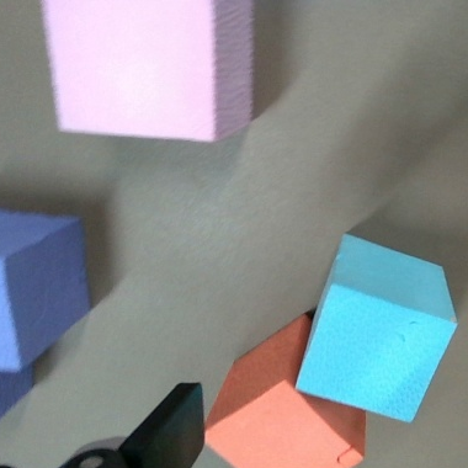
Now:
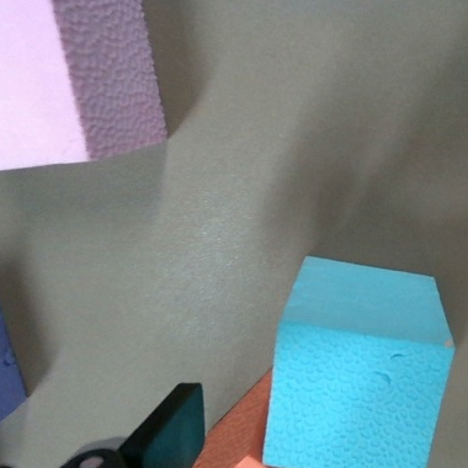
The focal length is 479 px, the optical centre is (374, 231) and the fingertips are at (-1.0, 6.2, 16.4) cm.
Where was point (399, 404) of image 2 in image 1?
[408, 359]
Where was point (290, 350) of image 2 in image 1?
[335, 306]
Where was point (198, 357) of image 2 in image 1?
[239, 299]
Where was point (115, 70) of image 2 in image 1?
[234, 68]
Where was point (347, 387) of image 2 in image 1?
[372, 340]
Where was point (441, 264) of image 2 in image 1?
[449, 258]
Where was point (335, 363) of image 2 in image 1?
[366, 321]
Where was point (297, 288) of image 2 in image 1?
[340, 259]
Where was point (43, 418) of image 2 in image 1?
[99, 330]
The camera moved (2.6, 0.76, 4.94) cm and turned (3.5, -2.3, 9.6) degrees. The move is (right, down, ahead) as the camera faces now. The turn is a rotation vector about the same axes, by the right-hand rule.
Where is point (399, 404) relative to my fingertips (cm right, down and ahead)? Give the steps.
In image 1: (408, 359)
Lens distortion: small
Corrected for the turn = (408, 359) rotated by (-3.5, 2.3, -9.6) degrees = (452, 382)
Parallax in x = 452 - 399 = 53 px
Pixels from centre = 452 - 374 = 78 px
Depth = (focal length · move right - pixels from centre · move ahead) / parallax = (479 · 2.6 - 78 · 4.94) / 53 = (1245.4 - 385.32) / 53 = 860.08 / 53 = 16.2 cm
Right of the camera = (x - centre x) · depth / focal length = (399 - 374) · 16.2 / 479 = 0.8 cm
Down from the camera = (y - centre y) · depth / focal length = (404 - 231) · 16.2 / 479 = 5.9 cm
From the fingertips = (right, down, depth) - fingertips = (0.8, 5.9, 16.2) - (-1.0, 6.2, 16.4) = (1.8, -0.3, -0.2) cm
Would the fingertips close on that exact spot? yes
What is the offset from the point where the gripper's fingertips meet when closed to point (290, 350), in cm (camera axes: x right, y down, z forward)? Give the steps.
In image 1: (335, 306)
Lens distortion: small
Corrected for the turn = (335, 306) rotated by (-3.5, 2.3, -9.6) degrees = (370, 340)
Parallax in x = 370 - 290 = 80 px
Pixels from centre = 370 - 374 = -4 px
Depth = (focal length · move right - pixels from centre · move ahead) / parallax = (479 · 2.6 - (-4) · 4.94) / 80 = (1245.4 - (-19.76)) / 80 = 1265.16 / 80 = 15.8 cm
Right of the camera = (x - centre x) · depth / focal length = (290 - 374) · 15.8 / 479 = -2.8 cm
Down from the camera = (y - centre y) · depth / focal length = (350 - 231) · 15.8 / 479 = 3.9 cm
From the fingertips = (right, down, depth) - fingertips = (-2.8, 3.9, 15.8) - (-1.0, 6.2, 16.4) = (-1.8, -2.3, -0.6) cm
Would the fingertips close on that exact spot? no
